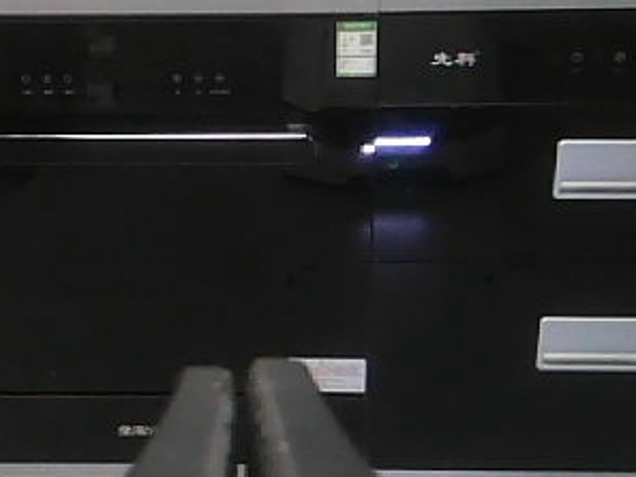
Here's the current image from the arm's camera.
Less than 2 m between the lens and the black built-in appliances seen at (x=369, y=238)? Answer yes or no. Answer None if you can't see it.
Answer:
yes
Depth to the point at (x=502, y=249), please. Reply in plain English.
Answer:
The point at (x=502, y=249) lies at roughly 1.29 m from the camera.
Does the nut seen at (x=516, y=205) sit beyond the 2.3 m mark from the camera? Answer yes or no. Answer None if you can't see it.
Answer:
None
